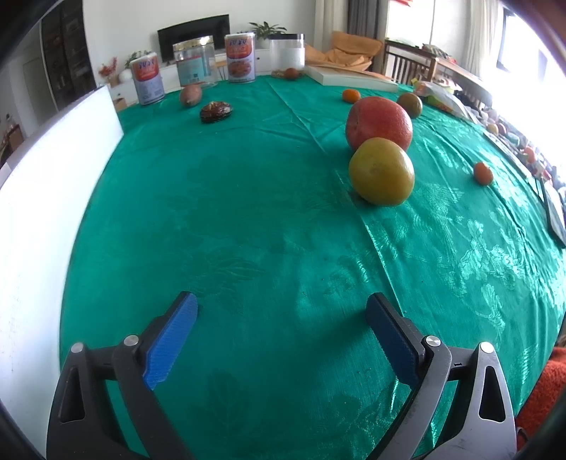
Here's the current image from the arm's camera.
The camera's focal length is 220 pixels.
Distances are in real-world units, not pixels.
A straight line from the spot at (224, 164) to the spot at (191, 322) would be 5.8 inches long.
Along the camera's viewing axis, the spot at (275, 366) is 3.8 inches out.
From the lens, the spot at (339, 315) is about 4.4 inches away.
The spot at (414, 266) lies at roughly 5.0 inches from the camera.
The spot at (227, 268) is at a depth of 5.1 inches.
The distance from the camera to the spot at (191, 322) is 4.0 inches.
